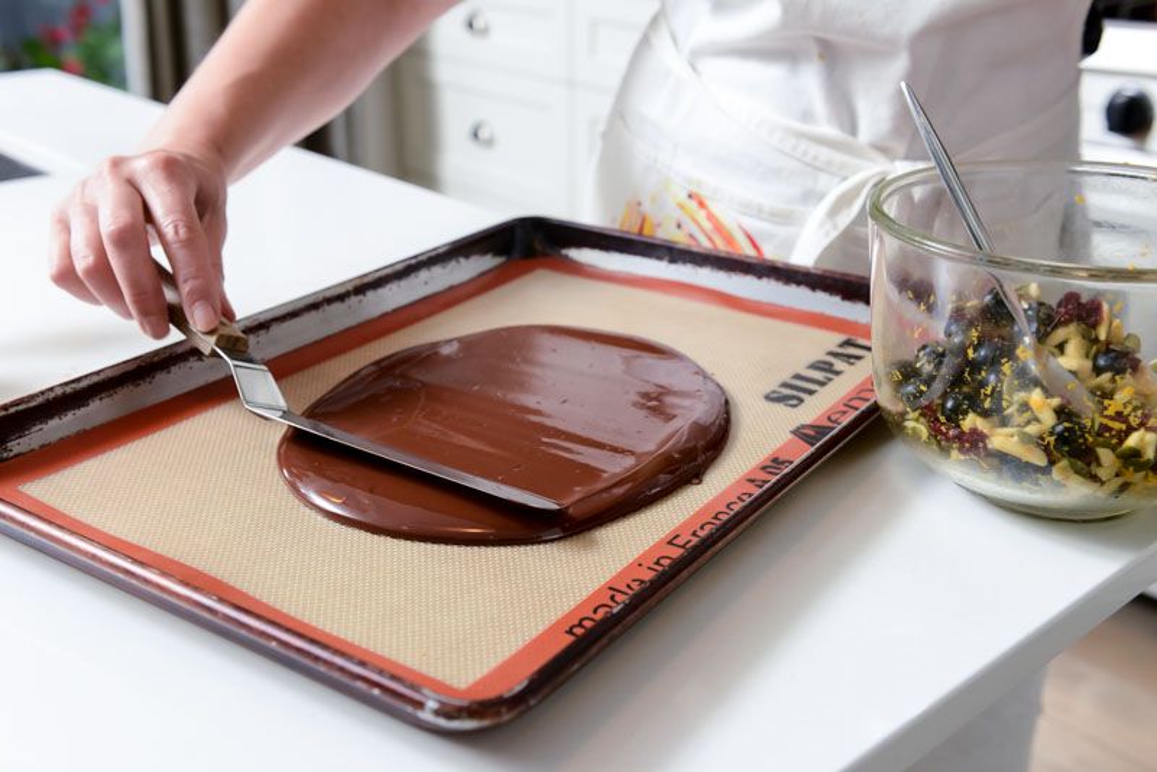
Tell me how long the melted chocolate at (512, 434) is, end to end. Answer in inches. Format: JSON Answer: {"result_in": 9.7}
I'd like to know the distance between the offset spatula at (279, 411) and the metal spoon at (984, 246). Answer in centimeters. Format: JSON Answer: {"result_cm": 39.7}
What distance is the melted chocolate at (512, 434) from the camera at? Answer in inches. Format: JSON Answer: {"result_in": 39.0}
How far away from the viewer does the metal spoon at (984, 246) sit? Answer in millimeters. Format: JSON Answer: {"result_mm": 965}
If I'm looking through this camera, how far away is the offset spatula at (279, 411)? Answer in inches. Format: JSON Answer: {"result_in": 39.8}
